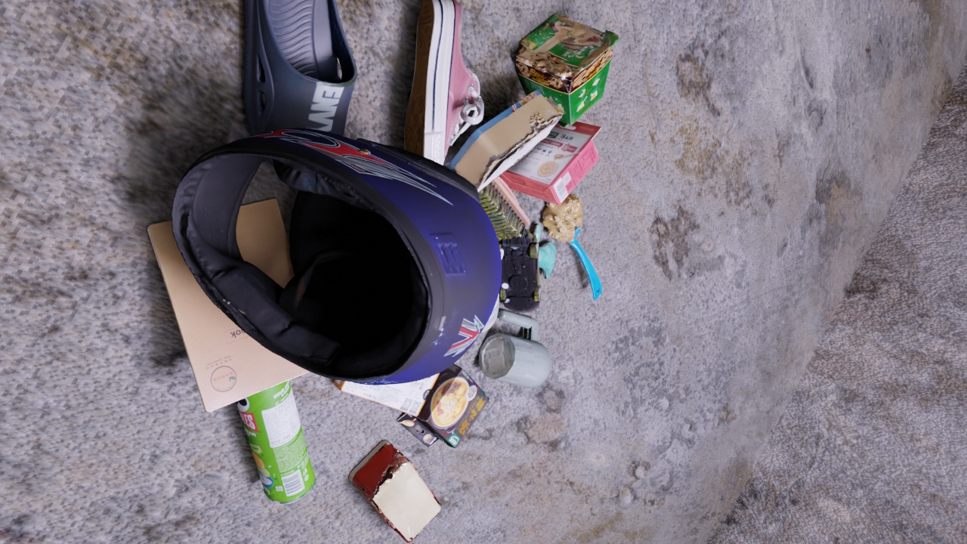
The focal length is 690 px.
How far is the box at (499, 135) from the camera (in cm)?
94.9
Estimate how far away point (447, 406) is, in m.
1.105
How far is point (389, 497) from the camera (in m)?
1.060
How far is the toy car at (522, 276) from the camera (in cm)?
112.1
